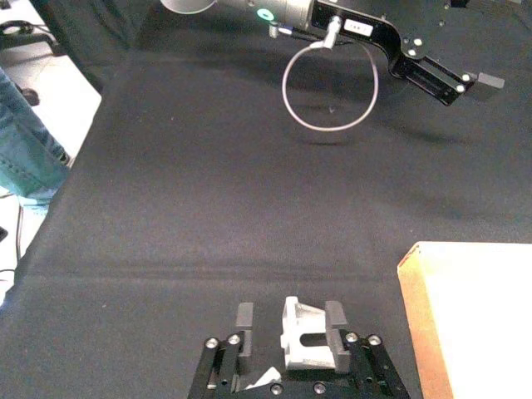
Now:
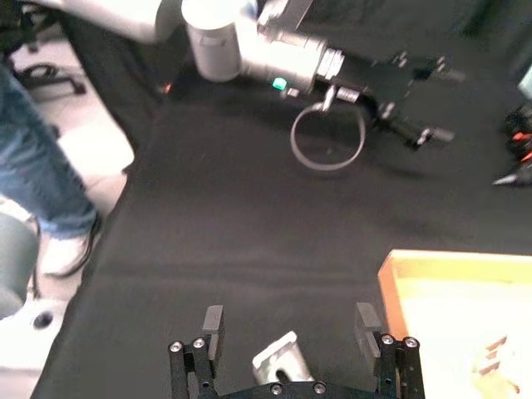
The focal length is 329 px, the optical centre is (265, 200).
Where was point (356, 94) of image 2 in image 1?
[369, 28]
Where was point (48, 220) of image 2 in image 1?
[25, 196]
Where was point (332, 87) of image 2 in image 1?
[336, 18]
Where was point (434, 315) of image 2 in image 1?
[471, 324]
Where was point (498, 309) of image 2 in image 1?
out of view
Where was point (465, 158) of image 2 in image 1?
[502, 116]
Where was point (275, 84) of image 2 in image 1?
[260, 13]
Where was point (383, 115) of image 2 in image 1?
[407, 54]
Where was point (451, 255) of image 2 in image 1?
[498, 247]
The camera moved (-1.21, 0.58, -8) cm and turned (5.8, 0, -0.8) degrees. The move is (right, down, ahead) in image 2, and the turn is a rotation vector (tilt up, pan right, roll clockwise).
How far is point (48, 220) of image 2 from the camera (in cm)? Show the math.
Same point in image 1: (25, 196)
Lens distortion: small
Without the rotation = (25, 196) rotated by (-5.8, 0, 0.8) degrees = (24, 226)
Shift in x = 24 - 48 = -24 px
Pixels from centre = 24 - 265 = -241 px
Depth = (focal length × move right - pixels from centre × move ahead) / shift = (329 × (-1.21) - (-241) × (-8)) / (-24) = (-398.09 - 1928) / (-24) = -2326.09 / (-24) = 96.9 cm
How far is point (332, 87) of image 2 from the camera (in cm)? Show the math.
Same point in image 1: (336, 18)
Lens distortion: small
Without the rotation = (336, 18) rotated by (-5.8, 0, 0.8) degrees = (335, 60)
Shift in y = 60 - 87 = -27 px
Pixels from centre = 60 - 200 = -140 px
Depth = (focal length × move down - pixels from centre × move ahead) / shift = (329 × 0.58 - (-140) × (-8)) / (-27) = (190.82 - 1120) / (-27) = -929.18 / (-27) = 34.4 cm
